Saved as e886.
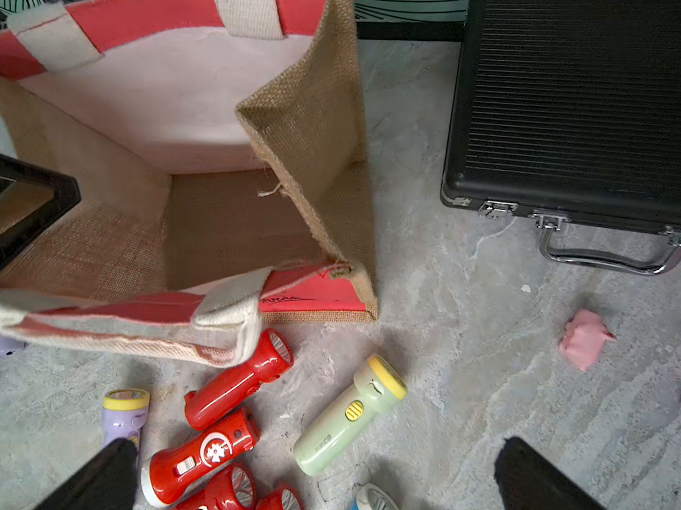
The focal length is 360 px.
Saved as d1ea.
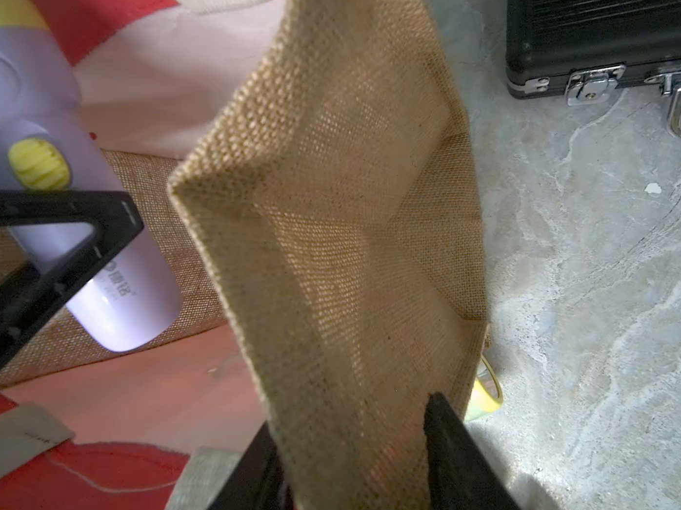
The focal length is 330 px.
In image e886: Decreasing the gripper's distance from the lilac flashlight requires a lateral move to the left.
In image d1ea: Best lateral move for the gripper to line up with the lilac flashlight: left.
